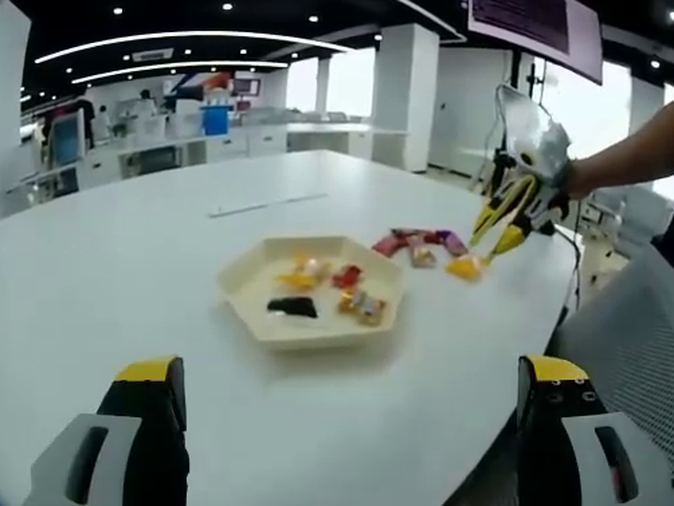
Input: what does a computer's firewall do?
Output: filters network traffic to block unwanted connections
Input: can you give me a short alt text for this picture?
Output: a hand-held gripper with yellow tips reaches for small wrapped items beside a shallow tray on a white table in an office.
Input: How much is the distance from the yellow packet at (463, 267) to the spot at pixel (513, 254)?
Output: Approximately 166 mm
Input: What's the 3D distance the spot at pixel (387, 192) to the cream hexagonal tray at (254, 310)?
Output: Approximately 559 mm
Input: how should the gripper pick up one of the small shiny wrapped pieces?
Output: close on it gently from both sides so the wrapper doesn't tear or slip.
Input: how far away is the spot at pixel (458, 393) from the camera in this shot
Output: Approximately 218 mm
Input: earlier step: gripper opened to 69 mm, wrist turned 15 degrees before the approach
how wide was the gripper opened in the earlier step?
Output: it was opened to 69 mm.
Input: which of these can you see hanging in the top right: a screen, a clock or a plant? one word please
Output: screen
